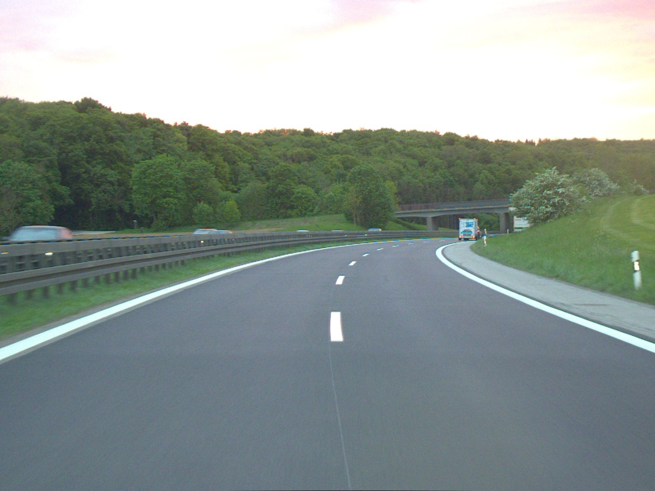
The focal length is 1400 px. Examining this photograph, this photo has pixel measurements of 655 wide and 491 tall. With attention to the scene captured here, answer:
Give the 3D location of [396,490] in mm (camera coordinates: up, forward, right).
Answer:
(-1406, 8103, 401)

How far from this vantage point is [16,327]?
18884mm

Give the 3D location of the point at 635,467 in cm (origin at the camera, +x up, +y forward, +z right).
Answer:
(-142, 898, 198)

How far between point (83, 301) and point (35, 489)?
16788mm

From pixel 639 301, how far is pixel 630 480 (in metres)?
20.0

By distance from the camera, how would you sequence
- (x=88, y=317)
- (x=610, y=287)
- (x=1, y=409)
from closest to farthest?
(x=1, y=409)
(x=88, y=317)
(x=610, y=287)

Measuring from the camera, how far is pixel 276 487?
813 centimetres

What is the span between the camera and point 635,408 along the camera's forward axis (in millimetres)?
11787

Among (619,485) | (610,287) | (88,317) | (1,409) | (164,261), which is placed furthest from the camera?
(164,261)

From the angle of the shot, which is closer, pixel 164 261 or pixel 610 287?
pixel 610 287

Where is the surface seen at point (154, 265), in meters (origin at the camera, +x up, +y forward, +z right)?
(-0.48, 34.27, -4.22)

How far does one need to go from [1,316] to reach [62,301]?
3899 millimetres

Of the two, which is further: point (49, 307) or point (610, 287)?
point (610, 287)

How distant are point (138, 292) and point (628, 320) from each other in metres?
10.8

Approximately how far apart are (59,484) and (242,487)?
1064mm

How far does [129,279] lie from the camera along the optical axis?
33.2m

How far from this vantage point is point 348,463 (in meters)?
9.07

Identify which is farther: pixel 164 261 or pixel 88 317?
pixel 164 261

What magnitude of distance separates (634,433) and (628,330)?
1020 centimetres

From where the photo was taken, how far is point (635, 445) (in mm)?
9872

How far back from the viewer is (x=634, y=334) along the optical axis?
19636 millimetres

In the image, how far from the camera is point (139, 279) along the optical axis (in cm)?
3428

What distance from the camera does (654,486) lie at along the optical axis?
27.1 feet
